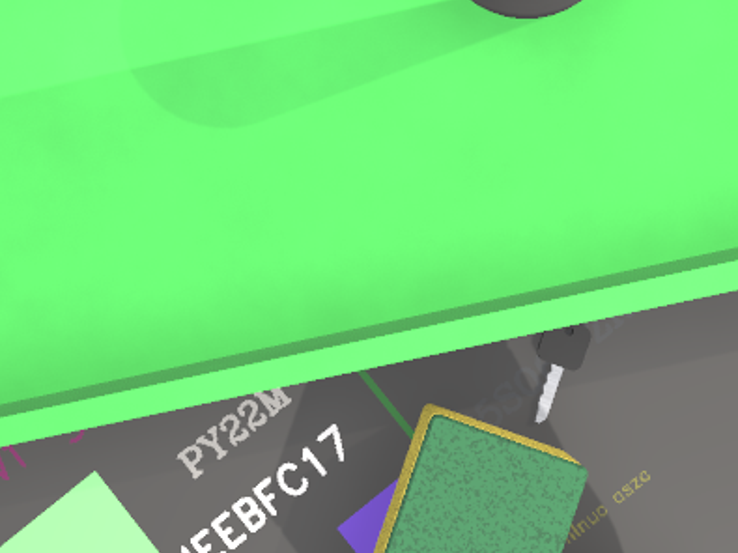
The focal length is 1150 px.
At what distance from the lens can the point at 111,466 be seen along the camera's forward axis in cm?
52.1

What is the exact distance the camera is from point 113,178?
51.6 cm

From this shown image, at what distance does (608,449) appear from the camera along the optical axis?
0.531 metres

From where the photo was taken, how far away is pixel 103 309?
51.7 centimetres

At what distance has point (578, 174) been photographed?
52.5cm

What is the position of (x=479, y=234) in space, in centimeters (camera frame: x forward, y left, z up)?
(52.4, -5.0, 1.9)

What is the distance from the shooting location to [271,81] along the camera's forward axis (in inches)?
20.40

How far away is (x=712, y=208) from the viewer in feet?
1.733

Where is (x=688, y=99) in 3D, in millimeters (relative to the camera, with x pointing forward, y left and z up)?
(527, -145, 81)

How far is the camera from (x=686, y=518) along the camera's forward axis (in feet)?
1.750

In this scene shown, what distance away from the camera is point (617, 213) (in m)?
0.526
